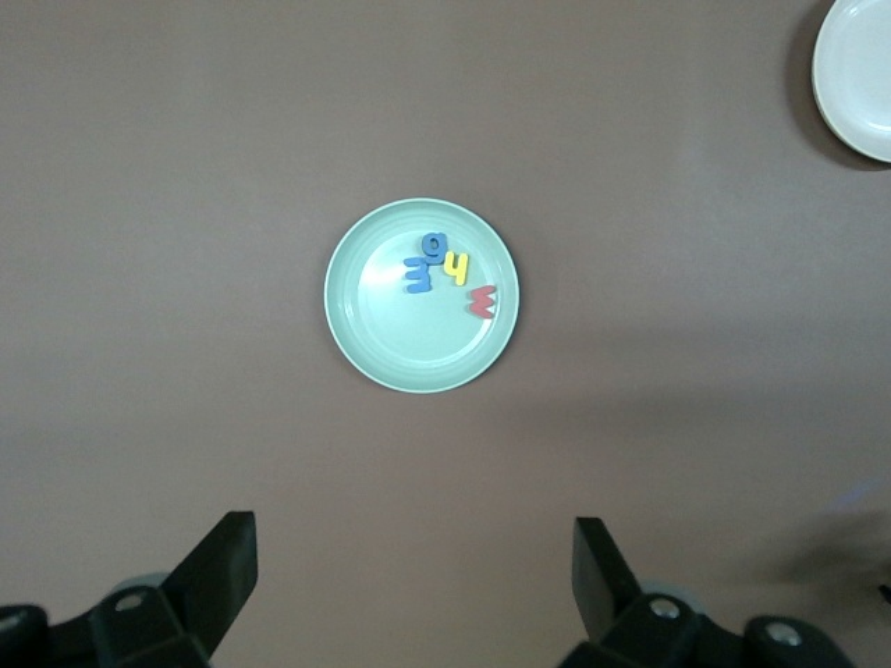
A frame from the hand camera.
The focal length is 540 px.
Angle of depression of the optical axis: 85°
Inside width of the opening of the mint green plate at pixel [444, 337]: 7 inches
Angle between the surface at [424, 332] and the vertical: 87°
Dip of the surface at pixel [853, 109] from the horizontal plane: 10°
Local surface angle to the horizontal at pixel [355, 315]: 25°
